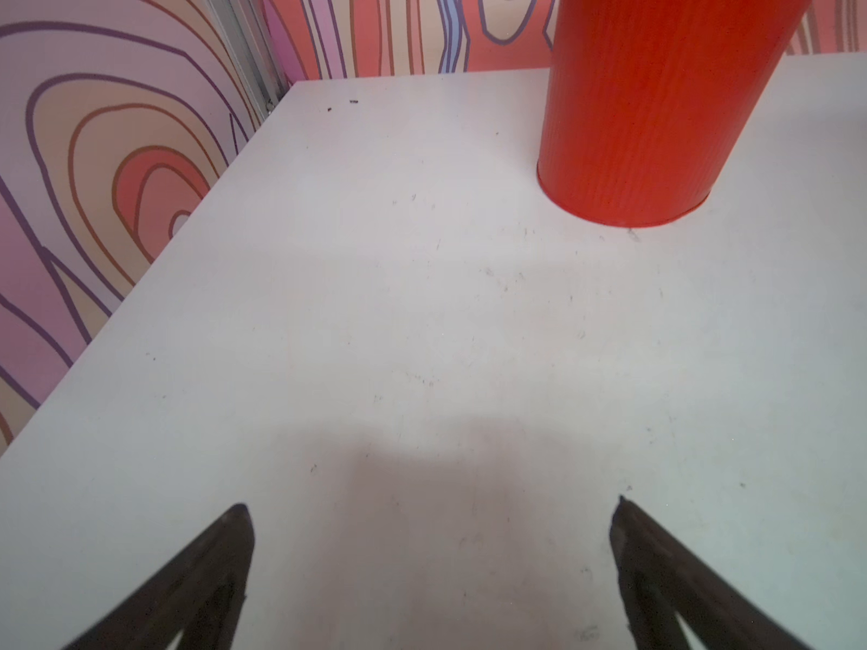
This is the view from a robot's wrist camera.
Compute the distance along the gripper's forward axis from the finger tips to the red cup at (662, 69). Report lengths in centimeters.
11.9 centimeters
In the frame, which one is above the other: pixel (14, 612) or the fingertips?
the fingertips
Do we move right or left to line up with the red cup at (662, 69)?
right
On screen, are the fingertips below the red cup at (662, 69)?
yes
